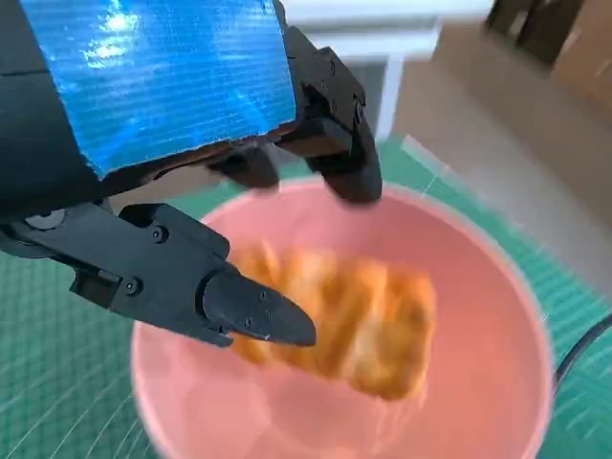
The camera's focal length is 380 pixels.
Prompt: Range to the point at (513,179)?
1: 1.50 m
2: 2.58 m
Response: 1

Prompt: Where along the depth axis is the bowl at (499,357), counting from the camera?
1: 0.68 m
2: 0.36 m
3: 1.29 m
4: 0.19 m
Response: 4

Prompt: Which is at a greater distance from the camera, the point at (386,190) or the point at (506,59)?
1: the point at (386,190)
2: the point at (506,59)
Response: 2

